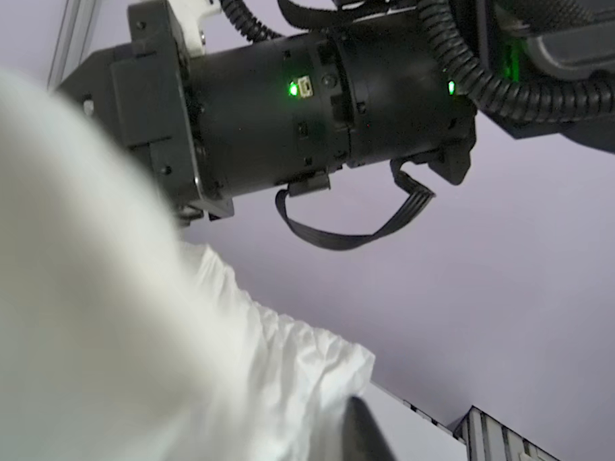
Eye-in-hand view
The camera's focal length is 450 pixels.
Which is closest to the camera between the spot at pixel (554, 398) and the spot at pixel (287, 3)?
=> The spot at pixel (287, 3).
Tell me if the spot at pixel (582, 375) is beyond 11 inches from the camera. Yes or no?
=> Yes.
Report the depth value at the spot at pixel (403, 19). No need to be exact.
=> 6 inches.
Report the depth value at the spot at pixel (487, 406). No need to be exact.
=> 26 inches.
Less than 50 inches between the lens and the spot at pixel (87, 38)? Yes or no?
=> Yes.
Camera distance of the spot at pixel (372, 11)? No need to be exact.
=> 6 inches.
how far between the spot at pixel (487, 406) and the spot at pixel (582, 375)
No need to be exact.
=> 5 inches.
